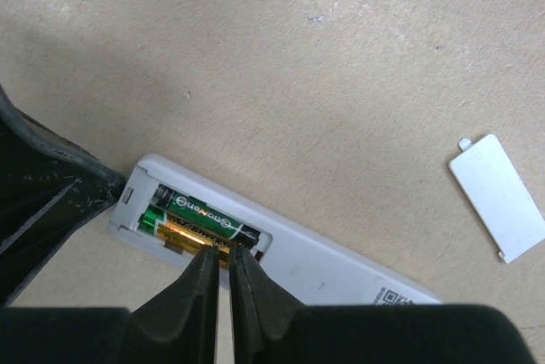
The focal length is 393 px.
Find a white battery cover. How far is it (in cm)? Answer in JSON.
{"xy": [499, 196], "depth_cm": 17.9}
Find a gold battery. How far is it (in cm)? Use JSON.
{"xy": [202, 231], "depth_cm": 15.6}
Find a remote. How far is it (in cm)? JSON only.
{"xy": [345, 271], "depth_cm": 16.3}
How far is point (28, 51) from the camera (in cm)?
15.7
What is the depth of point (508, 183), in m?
0.177
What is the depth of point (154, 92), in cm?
16.4
